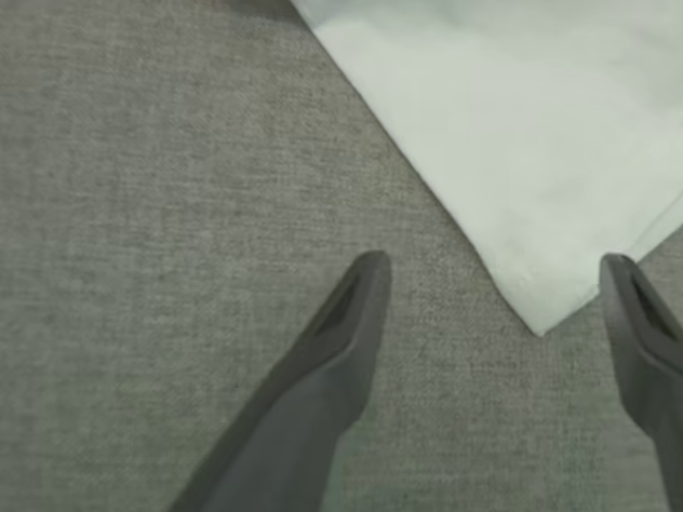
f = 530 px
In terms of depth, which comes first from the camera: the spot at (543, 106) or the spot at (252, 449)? The spot at (252, 449).
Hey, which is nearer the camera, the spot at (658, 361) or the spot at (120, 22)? The spot at (658, 361).
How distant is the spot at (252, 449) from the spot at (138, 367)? 1.8 inches.
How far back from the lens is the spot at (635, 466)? 4.2 inches.
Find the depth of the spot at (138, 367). 4.4 inches.
